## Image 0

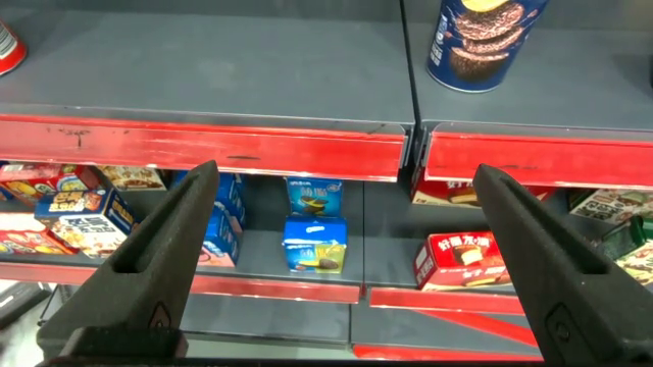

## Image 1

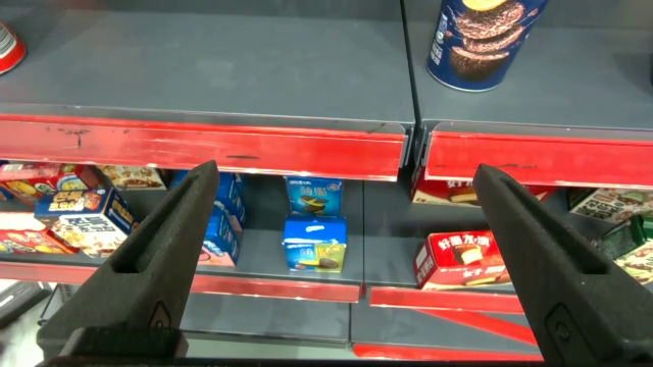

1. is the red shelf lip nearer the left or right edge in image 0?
right
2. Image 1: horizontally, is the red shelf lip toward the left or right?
left
